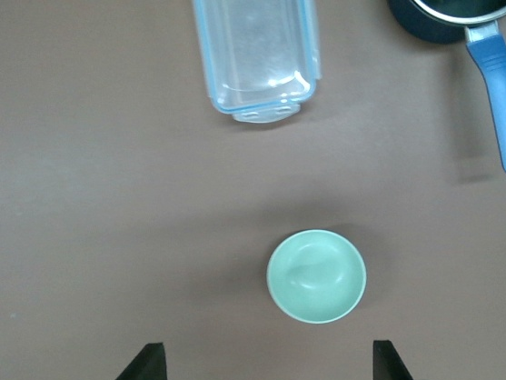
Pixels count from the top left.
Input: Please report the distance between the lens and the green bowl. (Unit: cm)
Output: 52.6
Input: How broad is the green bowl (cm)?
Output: 13.7
